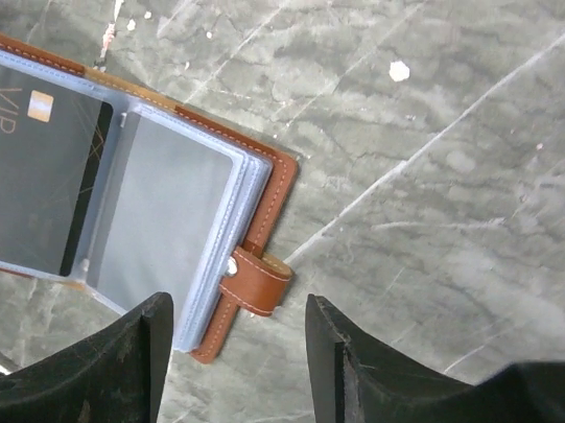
**Question:** Measuring x from the photo's centre, increasing to the left, is the card holder @ column 125, row 251's horizontal error negative or positive? Answer in JSON.
**Answer:** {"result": "positive"}

**Question:** Hit the card holder @ column 125, row 251 sideways toward the nearest side edge of the frame. Which way is that, left or right? Answer in JSON.
**Answer:** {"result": "left"}

**Question:** Would turning the camera left swing it toward or away from the dark grey VIP credit card @ column 37, row 125? Answer in JSON.
**Answer:** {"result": "toward"}

